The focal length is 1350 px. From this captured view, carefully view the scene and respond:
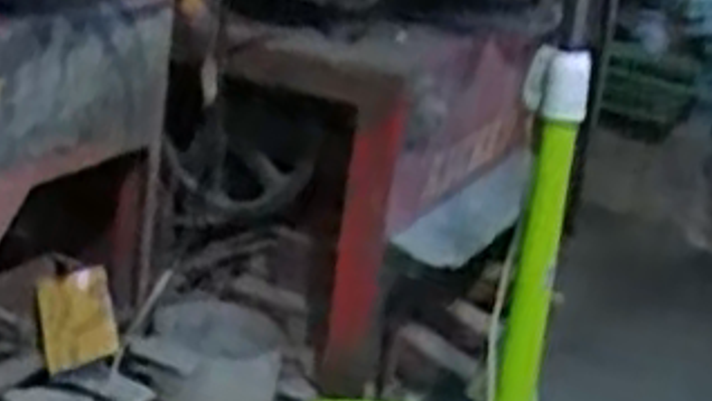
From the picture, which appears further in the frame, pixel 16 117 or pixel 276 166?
pixel 276 166

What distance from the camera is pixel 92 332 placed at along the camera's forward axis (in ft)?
4.367

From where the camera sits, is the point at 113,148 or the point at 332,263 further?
the point at 332,263

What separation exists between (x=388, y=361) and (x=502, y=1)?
0.570 meters

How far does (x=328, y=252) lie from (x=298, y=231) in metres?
0.048

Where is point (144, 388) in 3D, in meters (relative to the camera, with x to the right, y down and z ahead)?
(-0.219, 0.195, 1.394)

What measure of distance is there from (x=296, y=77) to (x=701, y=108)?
3.599 ft

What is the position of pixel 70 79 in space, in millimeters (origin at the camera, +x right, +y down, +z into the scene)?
(-270, -115, 1264)

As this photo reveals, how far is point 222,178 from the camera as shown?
5.939 ft

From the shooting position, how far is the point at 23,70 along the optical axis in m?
1.186

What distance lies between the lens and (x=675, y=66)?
8.045 ft

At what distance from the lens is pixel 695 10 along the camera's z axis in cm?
262.9

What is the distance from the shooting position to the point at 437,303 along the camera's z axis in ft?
5.961

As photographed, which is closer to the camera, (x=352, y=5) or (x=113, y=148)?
(x=113, y=148)

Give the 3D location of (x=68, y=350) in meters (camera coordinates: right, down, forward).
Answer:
(-0.285, 0.149, 1.328)

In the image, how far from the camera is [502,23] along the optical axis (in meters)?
2.071

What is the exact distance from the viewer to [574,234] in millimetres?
2563

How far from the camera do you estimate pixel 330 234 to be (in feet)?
5.692

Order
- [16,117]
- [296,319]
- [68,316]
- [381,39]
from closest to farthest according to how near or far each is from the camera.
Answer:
1. [16,117]
2. [68,316]
3. [381,39]
4. [296,319]

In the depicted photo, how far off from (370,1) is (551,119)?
0.339 m

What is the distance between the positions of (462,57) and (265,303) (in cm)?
40.6

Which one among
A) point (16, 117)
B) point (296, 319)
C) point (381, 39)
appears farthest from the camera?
point (296, 319)

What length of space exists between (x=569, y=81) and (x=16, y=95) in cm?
51.4
